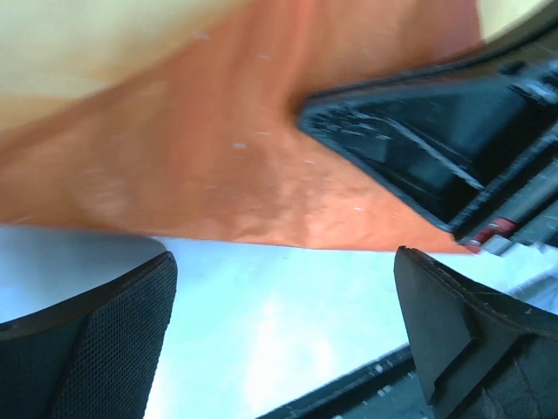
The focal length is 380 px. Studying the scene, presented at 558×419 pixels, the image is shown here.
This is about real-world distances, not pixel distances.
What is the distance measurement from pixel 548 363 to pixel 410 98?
0.347ft

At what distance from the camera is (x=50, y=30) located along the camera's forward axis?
0.348 feet

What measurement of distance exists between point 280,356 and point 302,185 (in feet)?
0.347

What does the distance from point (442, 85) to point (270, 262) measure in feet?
0.364

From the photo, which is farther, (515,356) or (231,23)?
(231,23)

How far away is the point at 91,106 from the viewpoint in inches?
4.66

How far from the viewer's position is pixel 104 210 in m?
0.132

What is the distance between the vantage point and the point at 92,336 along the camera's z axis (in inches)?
3.42

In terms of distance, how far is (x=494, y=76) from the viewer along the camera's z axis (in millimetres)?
127

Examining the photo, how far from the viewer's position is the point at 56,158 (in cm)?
11.7

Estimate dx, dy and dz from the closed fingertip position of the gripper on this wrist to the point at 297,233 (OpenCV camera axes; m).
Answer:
(0.005, -0.007, 0.046)

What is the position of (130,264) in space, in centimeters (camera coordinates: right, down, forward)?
(-5.6, 2.1, 14.5)

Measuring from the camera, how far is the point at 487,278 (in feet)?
1.340

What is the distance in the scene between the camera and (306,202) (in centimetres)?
19.2

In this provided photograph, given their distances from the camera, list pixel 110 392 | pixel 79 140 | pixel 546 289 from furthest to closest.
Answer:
1. pixel 546 289
2. pixel 79 140
3. pixel 110 392

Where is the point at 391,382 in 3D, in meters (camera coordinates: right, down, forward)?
(0.102, 0.157, 0.337)

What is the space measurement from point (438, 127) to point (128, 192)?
0.121 metres

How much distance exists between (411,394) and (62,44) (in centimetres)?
39.8

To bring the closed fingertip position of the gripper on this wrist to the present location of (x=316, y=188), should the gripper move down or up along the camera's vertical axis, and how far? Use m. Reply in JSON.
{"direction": "up", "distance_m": 0.030}

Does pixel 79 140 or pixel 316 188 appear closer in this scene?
pixel 79 140

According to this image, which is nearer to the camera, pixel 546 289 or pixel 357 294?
pixel 357 294

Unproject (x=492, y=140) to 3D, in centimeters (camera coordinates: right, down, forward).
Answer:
(8.3, -2.7, 14.4)

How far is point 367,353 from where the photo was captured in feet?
0.948

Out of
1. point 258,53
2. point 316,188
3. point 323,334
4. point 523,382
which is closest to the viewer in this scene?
point 523,382

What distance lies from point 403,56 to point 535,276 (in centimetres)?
50.7

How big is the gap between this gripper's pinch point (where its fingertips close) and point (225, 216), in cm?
3.5

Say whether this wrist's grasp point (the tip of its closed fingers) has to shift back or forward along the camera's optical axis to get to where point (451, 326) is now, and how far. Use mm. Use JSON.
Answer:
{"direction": "back", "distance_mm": 47}
